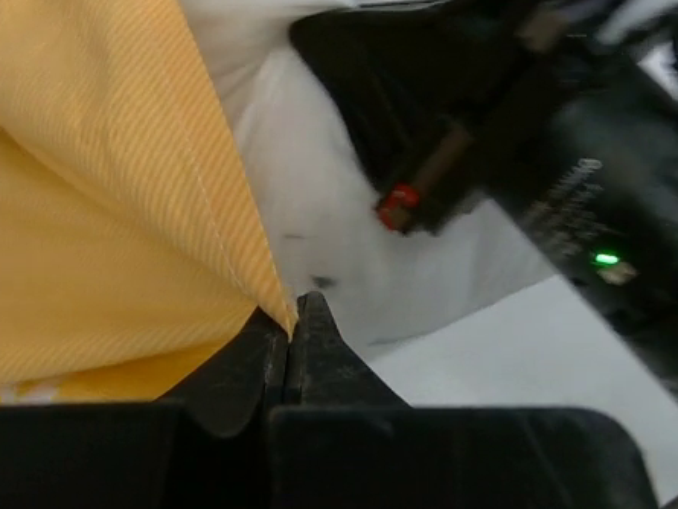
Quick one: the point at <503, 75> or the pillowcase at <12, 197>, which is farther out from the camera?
pillowcase at <12, 197>

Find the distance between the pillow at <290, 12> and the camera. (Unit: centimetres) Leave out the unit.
21.7

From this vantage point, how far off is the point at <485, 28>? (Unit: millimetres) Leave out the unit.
171

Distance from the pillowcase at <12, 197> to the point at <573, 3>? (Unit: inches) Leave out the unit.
7.4

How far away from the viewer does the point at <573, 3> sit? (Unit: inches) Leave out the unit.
5.4

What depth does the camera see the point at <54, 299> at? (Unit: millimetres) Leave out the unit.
194

